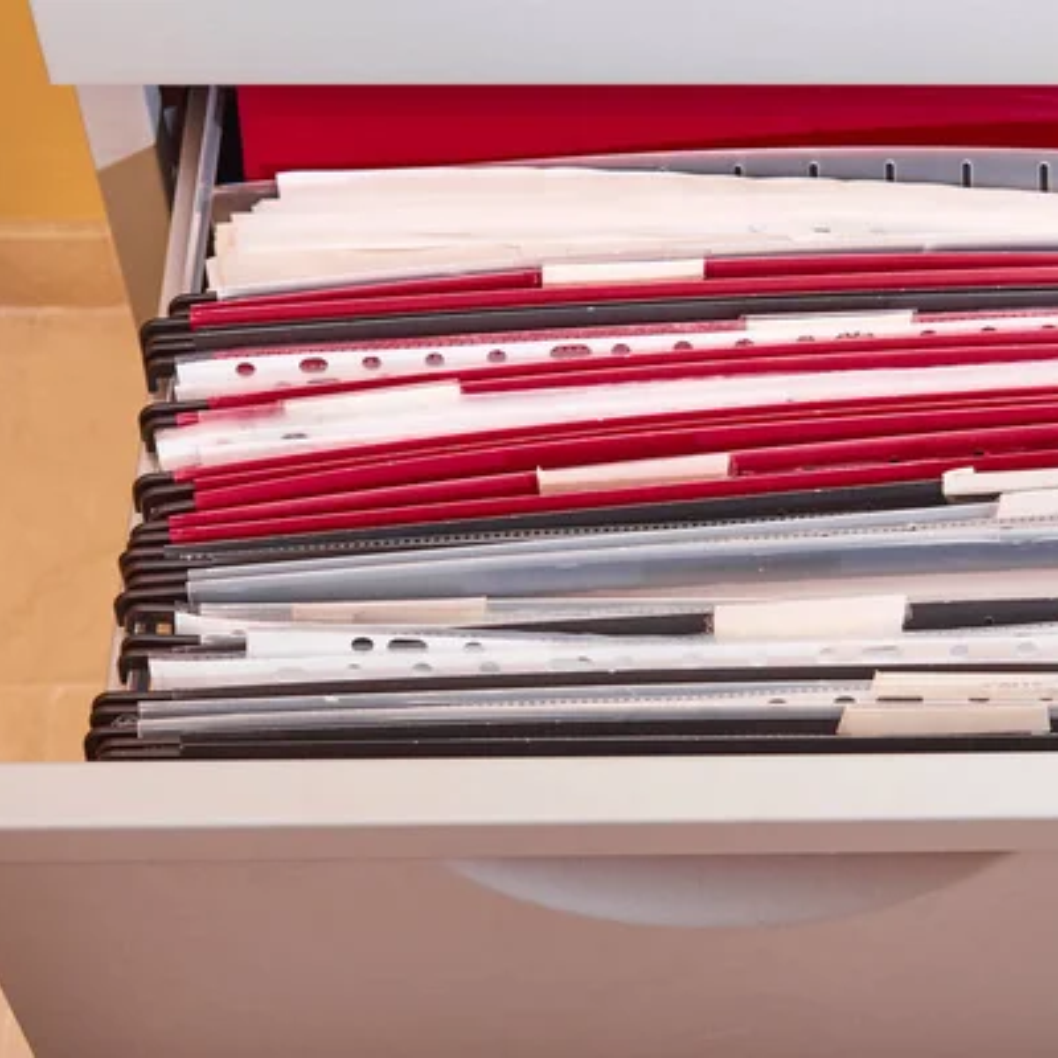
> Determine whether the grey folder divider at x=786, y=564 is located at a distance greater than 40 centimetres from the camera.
Yes.
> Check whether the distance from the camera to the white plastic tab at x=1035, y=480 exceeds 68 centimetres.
Yes.
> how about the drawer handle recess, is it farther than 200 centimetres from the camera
No.
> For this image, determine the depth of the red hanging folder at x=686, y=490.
87.4 centimetres.
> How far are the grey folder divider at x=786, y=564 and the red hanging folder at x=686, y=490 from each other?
3.7 centimetres.
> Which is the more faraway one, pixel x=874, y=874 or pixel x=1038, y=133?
Pixel x=1038, y=133.
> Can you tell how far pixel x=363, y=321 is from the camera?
89.9 centimetres.
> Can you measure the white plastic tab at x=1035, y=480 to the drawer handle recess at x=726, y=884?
14.7 centimetres.
